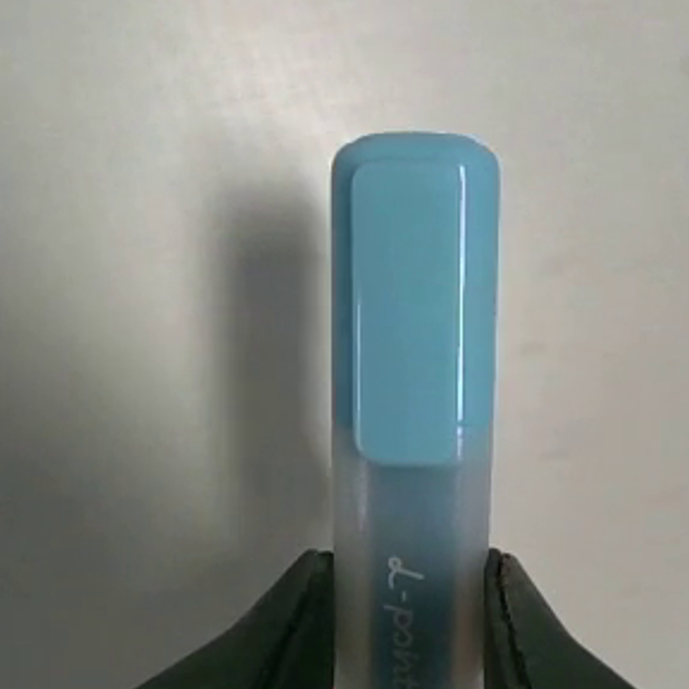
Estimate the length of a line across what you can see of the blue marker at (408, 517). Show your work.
True span ≈ 2.2 cm
Edge pixels: (334, 517), (487, 517)
Apparent span = 487 − 334 = 153 px
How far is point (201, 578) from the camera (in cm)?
18.7
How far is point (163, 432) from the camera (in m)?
0.18
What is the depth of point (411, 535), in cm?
13.0
